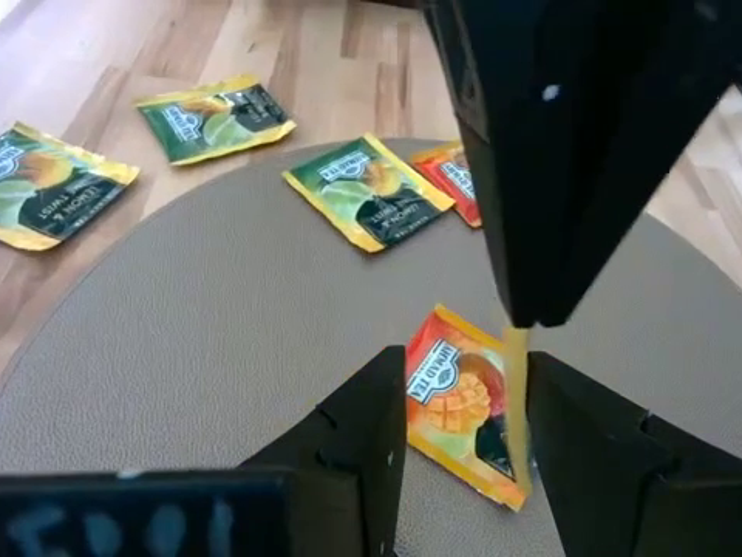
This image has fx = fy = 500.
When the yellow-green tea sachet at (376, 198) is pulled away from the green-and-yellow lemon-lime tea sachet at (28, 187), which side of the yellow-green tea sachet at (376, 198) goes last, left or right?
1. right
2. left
2
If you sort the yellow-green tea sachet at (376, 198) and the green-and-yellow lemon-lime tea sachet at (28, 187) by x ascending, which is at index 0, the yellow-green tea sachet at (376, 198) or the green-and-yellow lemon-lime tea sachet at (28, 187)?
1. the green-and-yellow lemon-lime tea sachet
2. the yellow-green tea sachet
1
